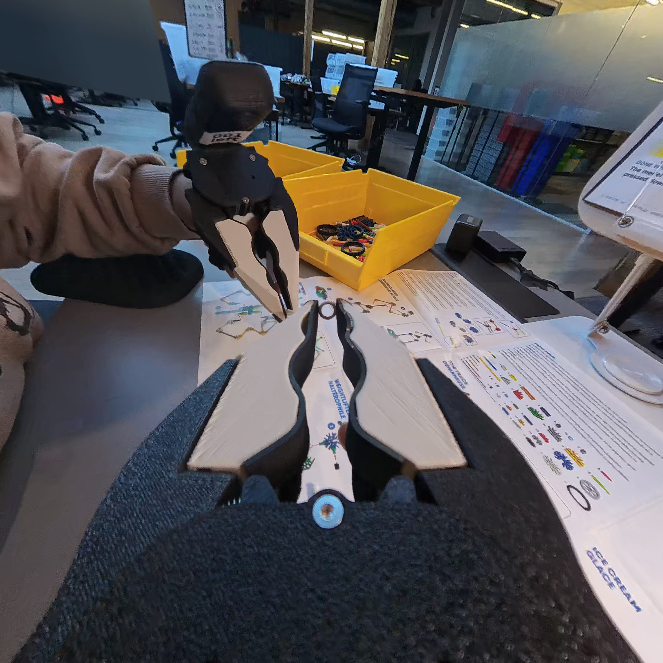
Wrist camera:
**Question:** Estimate how far from the lens the surface at (x=280, y=206) is.
A) 70.3 cm
B) 43.1 cm
C) 26.4 cm
D) 16.2 cm
**Answer:** C

**Question:** how far away is the surface at (x=60, y=350) from the camera in this shot
A) 14.4 cm
B) 51.9 cm
C) 98.7 cm
D) 27.3 cm
**Answer:** D

**Question:** Which is farther from the spot the photo was taken from, the surface at (x=201, y=433) or the surface at (x=481, y=306)?
A) the surface at (x=201, y=433)
B) the surface at (x=481, y=306)
**Answer:** B

**Question:** What's the range from the camera to the surface at (x=571, y=514)?
A) 22.0 cm
B) 13.5 cm
**Answer:** A

**Question:** Give an estimate of the distance between the surface at (x=103, y=444) and the surface at (x=481, y=306).
A) 210.6 cm
B) 48.0 cm
C) 100.6 cm
D) 441.0 cm
**Answer:** B

